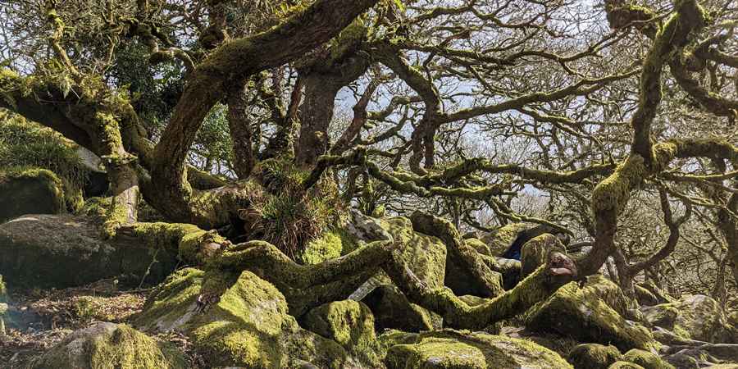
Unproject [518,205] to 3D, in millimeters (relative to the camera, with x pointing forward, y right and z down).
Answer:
(22750, 7209, 1007)

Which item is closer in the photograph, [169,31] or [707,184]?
[707,184]

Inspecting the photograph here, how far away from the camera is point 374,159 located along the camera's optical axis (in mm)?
13609

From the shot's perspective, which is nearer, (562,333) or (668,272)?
(562,333)

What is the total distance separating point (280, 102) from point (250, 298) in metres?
6.65

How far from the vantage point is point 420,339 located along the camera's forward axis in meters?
6.06

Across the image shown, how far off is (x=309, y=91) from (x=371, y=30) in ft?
5.32

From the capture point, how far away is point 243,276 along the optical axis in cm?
552

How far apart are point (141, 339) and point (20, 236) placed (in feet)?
16.7

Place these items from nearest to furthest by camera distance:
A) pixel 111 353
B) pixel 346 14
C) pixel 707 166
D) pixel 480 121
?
pixel 111 353 < pixel 346 14 < pixel 707 166 < pixel 480 121

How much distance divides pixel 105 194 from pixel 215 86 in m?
6.82

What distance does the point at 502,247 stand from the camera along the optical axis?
504 inches

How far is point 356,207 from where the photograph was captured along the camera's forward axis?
11375mm

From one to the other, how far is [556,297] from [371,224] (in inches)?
137

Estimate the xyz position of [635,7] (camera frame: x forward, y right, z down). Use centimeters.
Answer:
(698, 395, -261)

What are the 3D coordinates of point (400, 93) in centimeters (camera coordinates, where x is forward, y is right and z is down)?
(1294, 86, -250)

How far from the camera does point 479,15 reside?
812cm

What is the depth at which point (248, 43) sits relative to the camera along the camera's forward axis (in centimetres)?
494

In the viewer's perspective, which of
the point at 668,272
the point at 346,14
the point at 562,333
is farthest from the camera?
the point at 668,272

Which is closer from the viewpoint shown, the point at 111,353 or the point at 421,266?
the point at 111,353

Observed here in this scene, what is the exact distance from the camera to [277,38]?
4734mm

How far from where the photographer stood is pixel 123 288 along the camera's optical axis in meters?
7.64

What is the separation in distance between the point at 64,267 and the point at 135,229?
2.61 m
